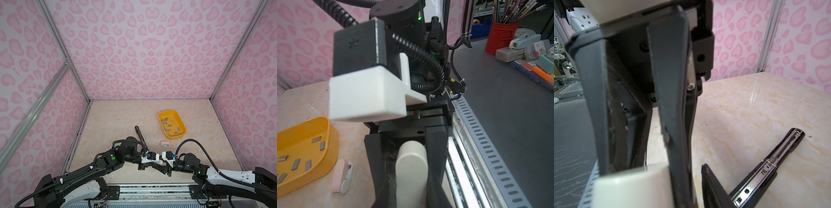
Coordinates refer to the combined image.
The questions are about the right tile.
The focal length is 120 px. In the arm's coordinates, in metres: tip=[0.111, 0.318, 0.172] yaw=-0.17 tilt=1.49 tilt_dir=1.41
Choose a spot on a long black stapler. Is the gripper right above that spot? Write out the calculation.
Long black stapler: at (768, 162)
Going straight down, the gripper lands at: (674, 170)
Error right in the picture ≈ 0.174 m
Error up in the picture ≈ 0.088 m
Picture right, in the arm's axes = (cos(yaw), sin(yaw)) = (cos(-0.17), sin(-0.17)) = (0.986, -0.169)
Picture up, in the arm's axes = (-sin(yaw), cos(yaw)) = (0.169, 0.986)
Move = error right × picture right + error up × picture up = 0.174 × (0.986, -0.169) + 0.088 × (0.169, 0.986) = (0.186, 0.057) m
New position = tip + move = (0.111, 0.318) + (0.186, 0.057) = (0.297, 0.375) m
Distance to move = √(0.186² + 0.057²) = 0.195 m
Lined up (within 0.02 m)? 0.195 ≥ 0.02, so no
